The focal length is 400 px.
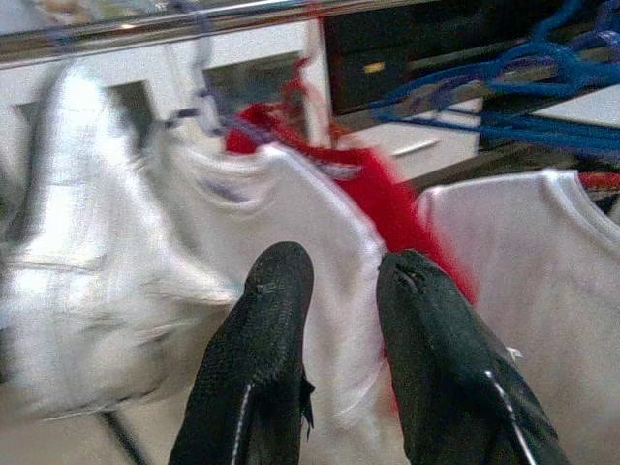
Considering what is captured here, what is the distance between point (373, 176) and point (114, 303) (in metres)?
0.21

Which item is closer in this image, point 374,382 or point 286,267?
point 286,267

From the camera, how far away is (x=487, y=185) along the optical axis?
302 millimetres

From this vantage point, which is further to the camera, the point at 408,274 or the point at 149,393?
the point at 149,393

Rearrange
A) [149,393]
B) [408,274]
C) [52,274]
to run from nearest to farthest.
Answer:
[408,274]
[52,274]
[149,393]

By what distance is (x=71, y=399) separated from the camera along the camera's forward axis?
31.1 cm

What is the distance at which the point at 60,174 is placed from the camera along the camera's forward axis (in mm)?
267

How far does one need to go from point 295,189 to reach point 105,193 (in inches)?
5.23

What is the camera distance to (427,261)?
0.08m

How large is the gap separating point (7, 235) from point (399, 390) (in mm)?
283

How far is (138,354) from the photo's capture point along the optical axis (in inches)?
11.68

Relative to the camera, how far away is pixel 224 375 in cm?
6.0

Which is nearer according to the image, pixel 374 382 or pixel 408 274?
pixel 408 274

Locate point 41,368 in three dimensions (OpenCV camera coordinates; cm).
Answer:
(-20.1, 10.0, 28.5)

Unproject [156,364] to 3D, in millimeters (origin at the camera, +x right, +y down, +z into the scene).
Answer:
(-129, 107, 316)

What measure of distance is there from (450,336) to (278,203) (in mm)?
267

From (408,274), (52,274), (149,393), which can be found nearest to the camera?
(408,274)

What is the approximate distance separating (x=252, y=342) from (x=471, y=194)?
28.0 centimetres

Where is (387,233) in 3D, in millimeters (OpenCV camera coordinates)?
(57, 2, 313)

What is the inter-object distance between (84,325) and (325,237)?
0.18m

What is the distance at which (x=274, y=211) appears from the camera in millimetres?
327

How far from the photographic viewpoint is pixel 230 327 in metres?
0.07

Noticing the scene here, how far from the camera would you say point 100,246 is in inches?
10.08
